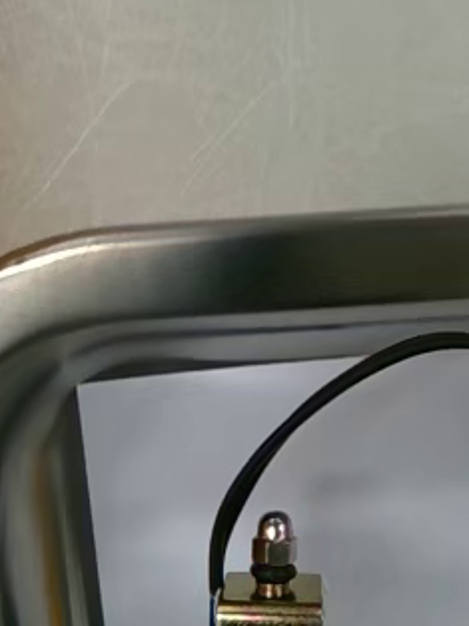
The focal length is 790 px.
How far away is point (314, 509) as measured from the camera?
0.428 ft

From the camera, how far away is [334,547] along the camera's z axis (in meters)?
0.132

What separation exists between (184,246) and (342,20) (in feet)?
0.170

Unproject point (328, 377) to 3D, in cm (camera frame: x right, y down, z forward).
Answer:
(1.5, 1.1, 12.8)

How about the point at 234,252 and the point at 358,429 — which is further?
the point at 358,429

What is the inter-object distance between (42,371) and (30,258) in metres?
0.024

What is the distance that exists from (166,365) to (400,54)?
0.202 feet

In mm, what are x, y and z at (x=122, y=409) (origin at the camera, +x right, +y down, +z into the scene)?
(-18, 15, 126)

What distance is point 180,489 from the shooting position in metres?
0.129

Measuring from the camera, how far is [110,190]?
0.407ft

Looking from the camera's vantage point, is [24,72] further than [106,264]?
Yes

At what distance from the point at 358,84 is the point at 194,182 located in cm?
3.0

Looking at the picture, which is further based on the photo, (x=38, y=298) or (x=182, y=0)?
(x=182, y=0)

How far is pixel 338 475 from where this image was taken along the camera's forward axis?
0.426 ft

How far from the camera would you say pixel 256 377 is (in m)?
0.127

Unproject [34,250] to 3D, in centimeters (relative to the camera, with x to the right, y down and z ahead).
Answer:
(-2.4, -0.8, 9.6)

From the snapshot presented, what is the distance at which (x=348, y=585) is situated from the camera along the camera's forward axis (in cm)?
13.3

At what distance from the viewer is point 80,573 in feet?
0.423

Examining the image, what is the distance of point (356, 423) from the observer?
0.129 meters

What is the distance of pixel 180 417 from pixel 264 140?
1.82 inches

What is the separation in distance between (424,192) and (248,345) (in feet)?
0.125
